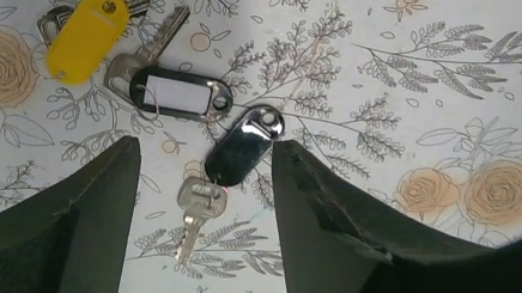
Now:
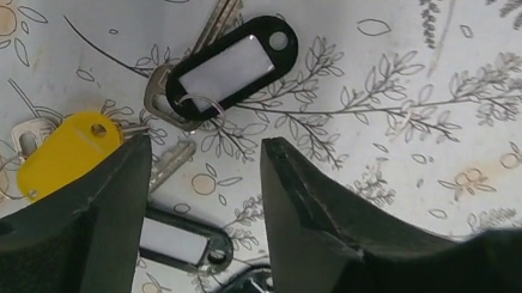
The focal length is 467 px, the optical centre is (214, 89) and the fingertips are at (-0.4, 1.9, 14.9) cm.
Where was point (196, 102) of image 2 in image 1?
out of view
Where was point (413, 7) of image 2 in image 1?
out of view
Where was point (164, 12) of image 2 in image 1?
out of view
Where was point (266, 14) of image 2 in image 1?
out of view
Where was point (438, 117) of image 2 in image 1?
out of view
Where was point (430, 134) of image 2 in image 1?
out of view
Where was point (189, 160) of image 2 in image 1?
[186, 22]
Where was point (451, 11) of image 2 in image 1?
out of view
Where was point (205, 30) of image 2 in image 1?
out of view
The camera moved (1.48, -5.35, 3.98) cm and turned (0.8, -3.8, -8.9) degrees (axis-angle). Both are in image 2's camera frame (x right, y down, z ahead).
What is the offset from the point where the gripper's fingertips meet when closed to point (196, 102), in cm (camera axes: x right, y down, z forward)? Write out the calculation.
In image 1: out of view, so can't triangulate
Depth by eye ≈ 16.0 cm
Right of the camera = (x - centre x) · depth / focal length = (196 - 214) · 16.0 / 467 = -0.6 cm
Down from the camera = (y - centre y) · depth / focal length = (102 - 89) · 16.0 / 467 = 0.4 cm
From the fingertips = (right, down, depth) - fingertips = (-0.6, 0.4, 16.0) - (-0.4, 1.9, 14.9) = (-0.2, -1.5, 1.1) cm
Between the fingers? no
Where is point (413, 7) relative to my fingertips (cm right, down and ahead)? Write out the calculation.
In image 1: out of view, so can't triangulate
Depth by eye ≈ 14.8 cm
Right of the camera = (x - centre x) · depth / focal length = (413 - 214) · 14.8 / 467 = 6.3 cm
Down from the camera = (y - centre y) · depth / focal length = (7 - 89) · 14.8 / 467 = -2.6 cm
From the fingertips = (right, down, depth) - fingertips = (6.3, -2.6, 14.8) - (-0.4, 1.9, 14.9) = (6.7, -4.5, -0.1) cm
Between the fingers? no
